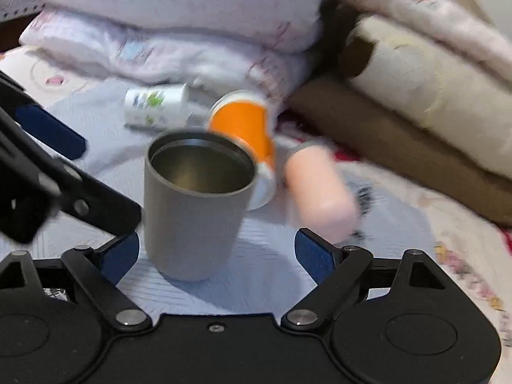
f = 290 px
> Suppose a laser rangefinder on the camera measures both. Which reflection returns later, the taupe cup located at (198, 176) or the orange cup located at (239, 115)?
the orange cup
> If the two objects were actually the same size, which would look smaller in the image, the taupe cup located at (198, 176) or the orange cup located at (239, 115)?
the orange cup
